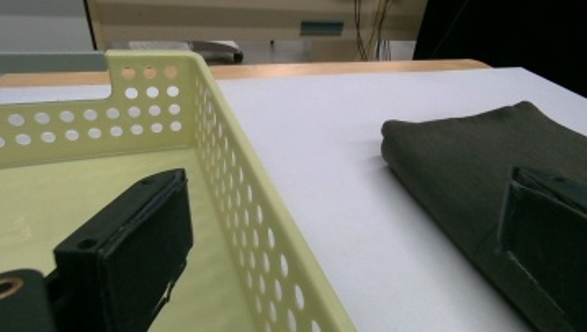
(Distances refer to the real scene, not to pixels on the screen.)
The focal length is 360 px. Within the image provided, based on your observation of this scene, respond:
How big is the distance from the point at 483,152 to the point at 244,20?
4.424 ft

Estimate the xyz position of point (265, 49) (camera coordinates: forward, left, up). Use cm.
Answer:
(235.6, 18.2, 77.1)

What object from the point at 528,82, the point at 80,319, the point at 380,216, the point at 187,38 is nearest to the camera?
the point at 80,319

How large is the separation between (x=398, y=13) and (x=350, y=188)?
1631 mm

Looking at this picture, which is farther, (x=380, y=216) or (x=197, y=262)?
(x=380, y=216)

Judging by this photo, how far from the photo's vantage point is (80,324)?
0.06m

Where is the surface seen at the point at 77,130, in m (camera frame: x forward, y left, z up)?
(0.276, 0.165, 0.028)

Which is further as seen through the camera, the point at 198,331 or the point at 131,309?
the point at 198,331

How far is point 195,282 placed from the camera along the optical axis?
21.0 cm

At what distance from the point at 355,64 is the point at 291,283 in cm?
53.2

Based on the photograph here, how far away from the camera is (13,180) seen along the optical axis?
0.26 metres

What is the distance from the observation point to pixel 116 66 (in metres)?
0.26

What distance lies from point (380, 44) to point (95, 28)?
1.24m

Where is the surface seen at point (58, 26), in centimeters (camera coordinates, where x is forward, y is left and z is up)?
(118.9, 77.5, 45.9)

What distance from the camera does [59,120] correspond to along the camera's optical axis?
0.27m

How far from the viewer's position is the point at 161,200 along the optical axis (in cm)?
8.2

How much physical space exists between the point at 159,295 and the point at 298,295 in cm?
6.5

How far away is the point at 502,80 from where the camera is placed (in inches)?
22.43

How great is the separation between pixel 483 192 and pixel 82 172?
29.8cm

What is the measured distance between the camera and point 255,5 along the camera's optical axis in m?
1.43

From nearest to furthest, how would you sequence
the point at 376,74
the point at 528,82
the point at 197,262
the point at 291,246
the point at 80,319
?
the point at 80,319 < the point at 291,246 < the point at 197,262 < the point at 376,74 < the point at 528,82

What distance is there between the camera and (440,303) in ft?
0.71

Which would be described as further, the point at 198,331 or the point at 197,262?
the point at 197,262
